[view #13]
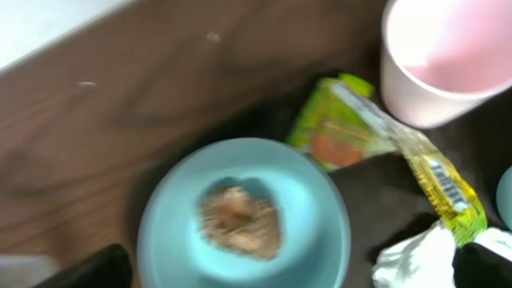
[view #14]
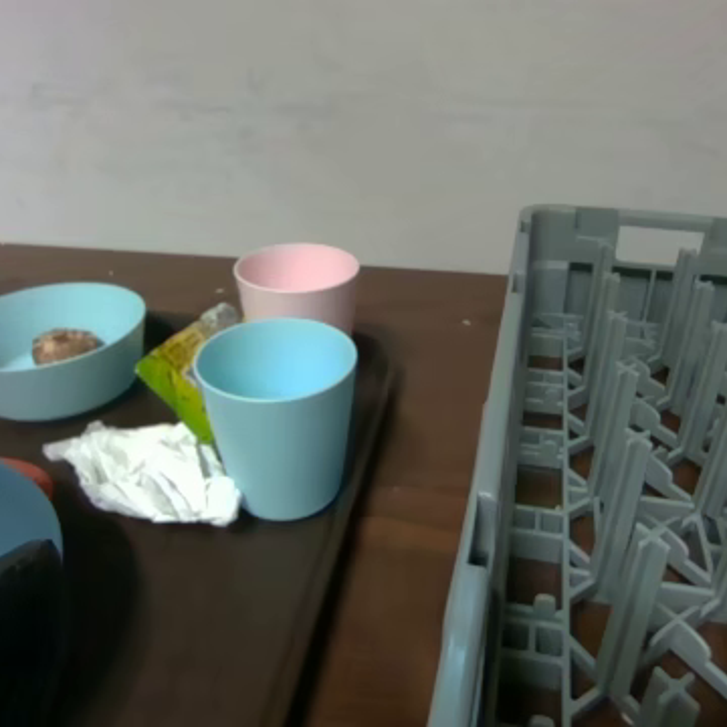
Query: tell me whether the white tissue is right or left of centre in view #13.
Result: right
